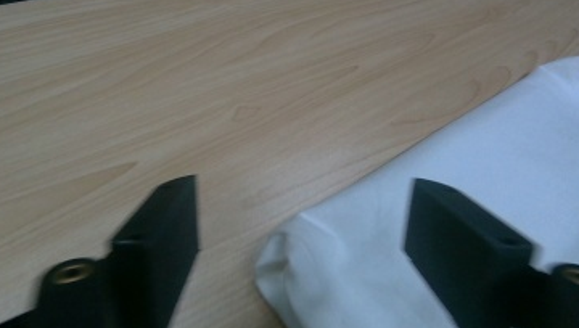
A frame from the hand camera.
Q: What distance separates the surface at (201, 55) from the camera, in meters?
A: 0.251
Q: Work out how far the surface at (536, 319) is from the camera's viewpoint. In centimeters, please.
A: 6.6
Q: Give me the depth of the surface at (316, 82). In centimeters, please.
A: 25.0
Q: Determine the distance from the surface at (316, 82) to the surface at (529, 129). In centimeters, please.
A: 13.7
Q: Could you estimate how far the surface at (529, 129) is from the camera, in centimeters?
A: 22.4
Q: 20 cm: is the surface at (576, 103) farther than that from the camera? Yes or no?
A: Yes
